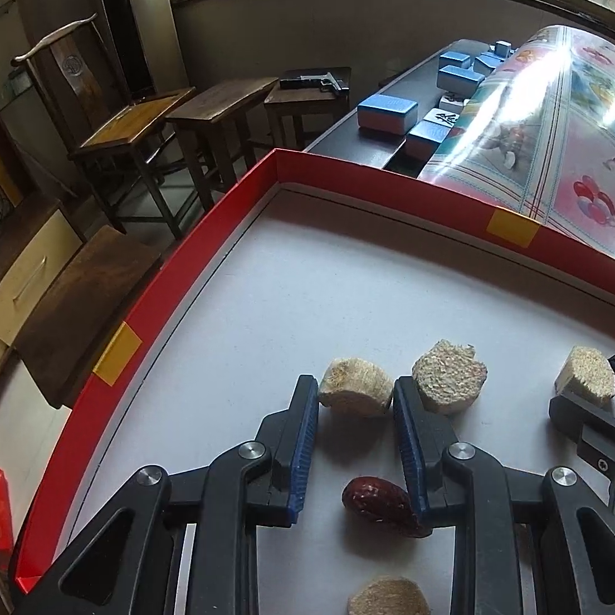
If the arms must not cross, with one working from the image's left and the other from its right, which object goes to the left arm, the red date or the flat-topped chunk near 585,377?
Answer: the red date
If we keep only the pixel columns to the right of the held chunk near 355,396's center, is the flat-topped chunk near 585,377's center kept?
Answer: yes
